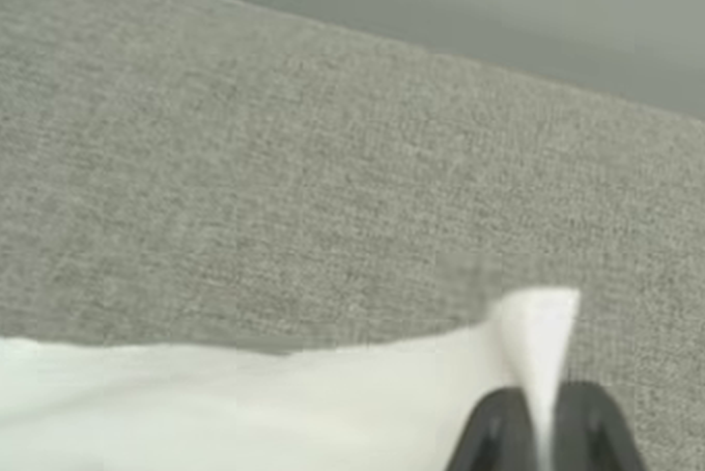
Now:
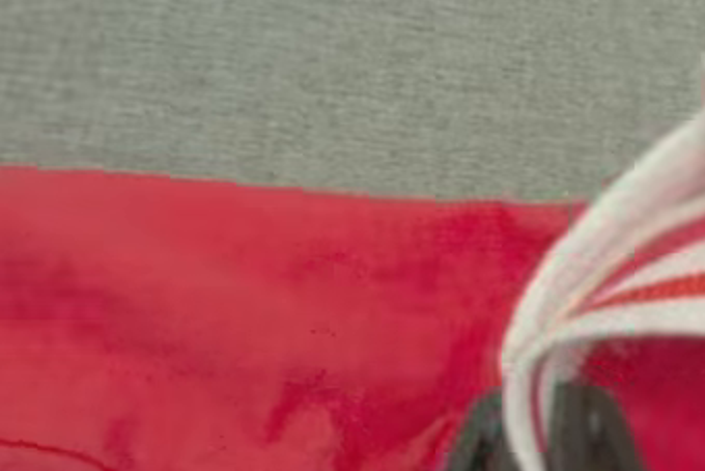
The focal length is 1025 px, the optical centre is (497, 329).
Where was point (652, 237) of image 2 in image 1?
moved
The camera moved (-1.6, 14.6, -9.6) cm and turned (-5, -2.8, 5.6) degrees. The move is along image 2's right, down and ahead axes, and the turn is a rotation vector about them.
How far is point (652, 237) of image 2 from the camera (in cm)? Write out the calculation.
Match in image 1: it moved, so can't triangulate
Estimated depth ≈ 11.6 cm
